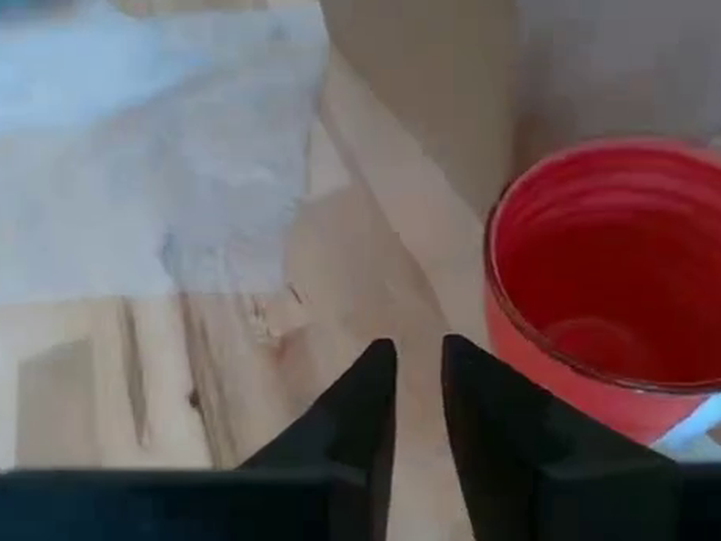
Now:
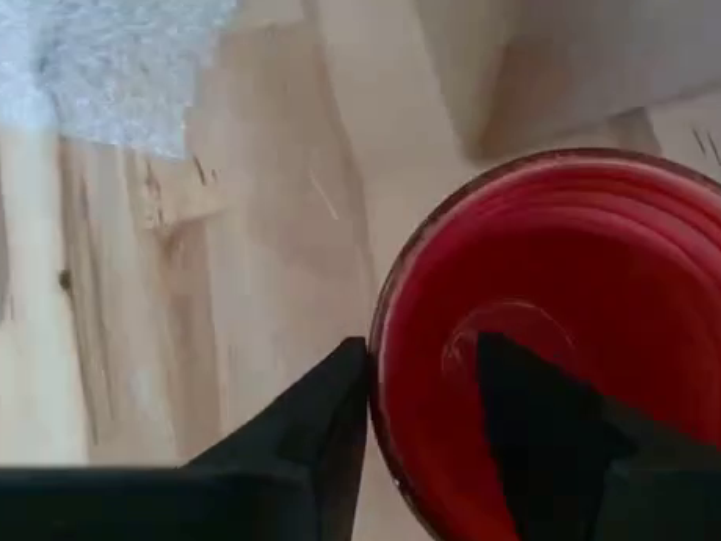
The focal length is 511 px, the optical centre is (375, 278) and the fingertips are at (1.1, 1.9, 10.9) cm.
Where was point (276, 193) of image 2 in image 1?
[359, 298]
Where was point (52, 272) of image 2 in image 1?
[183, 394]
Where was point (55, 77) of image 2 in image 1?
[174, 255]
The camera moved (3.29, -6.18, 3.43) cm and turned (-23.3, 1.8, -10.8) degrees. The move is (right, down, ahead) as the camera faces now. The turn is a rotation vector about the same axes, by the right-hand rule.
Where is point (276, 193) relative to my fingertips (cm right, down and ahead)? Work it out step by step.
Same point in image 1: (359, 298)
Lens distortion: small
Corrected for the turn = (359, 298) rotated by (23.3, -1.8, 10.8) degrees = (358, 77)
Disparity in y = 77 − 193 = -116 px
Pixels from centre = 77 − 278 = -201 px
Depth = (focal length × move down − pixels from centre × move ahead) / disparity = (511 × (-6.18) − (-201) × 3.43) / (-116) = (-3157.98 − (-689.43)) / (-116) = -2468.55 / (-116) = 21.3 cm
Right of the camera = (x − centre x) × depth / focal length = (276 − 375) × 21.3 / 511 = -4.1 cm
Down from the camera = (y − centre y) × depth / focal length = (193 − 278) × 21.3 / 511 = -3.5 cm
From the fingertips = (right, down, depth) − fingertips = (-4.1, -3.5, 21.3) − (1.1, 1.9, 10.9) = (-5.2, -5.4, 10.4) cm
Would the fingertips close on that exact spot? no
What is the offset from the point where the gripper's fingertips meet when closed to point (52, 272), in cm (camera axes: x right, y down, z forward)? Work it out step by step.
Same point in image 1: (183, 394)
Lens distortion: small
Corrected for the turn = (183, 394) rotated by (23.3, -1.8, 10.8) degrees = (164, 144)
Disparity in y = 144 − 272 = -128 px
Pixels from centre = 144 − 278 = -134 px
Depth = (focal length × move down − pixels from centre × move ahead) / disparity = (511 × (-6.18) − (-134) × 3.43) / (-128) = (-3157.98 − (-459.62)) / (-128) = -2698.36 / (-128) = 21.1 cm
Right of the camera ≈ -13.5 cm
Down from the camera ≈ -0.3 cm
From the fingertips = (right, down, depth) − fingertips = (-13.5, -0.3, 21.1) − (1.1, 1.9, 10.9) = (-14.6, -2.2, 10.2) cm
Would the fingertips close on that exact spot? no
